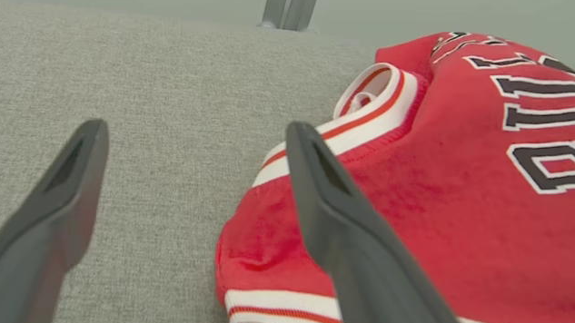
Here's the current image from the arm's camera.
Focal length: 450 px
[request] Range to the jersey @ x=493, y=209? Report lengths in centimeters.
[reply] approximately 20.8 cm
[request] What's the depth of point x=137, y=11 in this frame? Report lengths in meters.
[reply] approximately 0.656 m
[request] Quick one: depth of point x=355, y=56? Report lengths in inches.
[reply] approximately 15.4 in
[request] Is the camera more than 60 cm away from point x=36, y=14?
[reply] no
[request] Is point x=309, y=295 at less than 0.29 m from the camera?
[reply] yes
